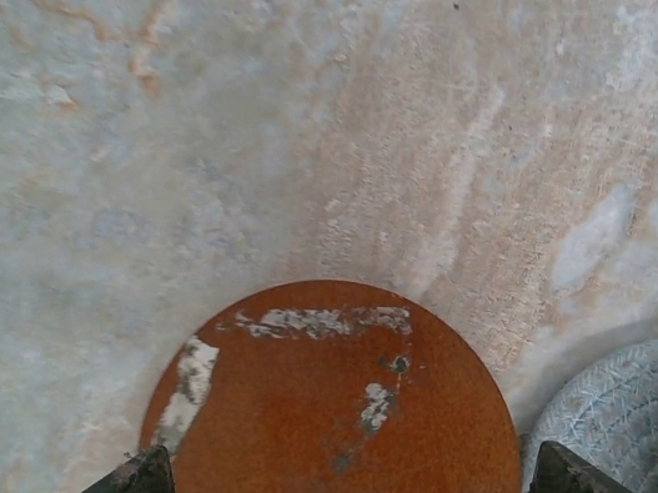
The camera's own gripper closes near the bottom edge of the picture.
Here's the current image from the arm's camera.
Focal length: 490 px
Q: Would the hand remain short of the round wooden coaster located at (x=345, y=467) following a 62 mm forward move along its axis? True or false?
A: False.
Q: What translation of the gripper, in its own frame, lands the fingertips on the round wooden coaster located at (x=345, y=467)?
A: 2 mm to the left; 31 mm down; 30 mm forward.
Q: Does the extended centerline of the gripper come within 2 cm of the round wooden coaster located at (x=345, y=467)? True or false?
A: False.
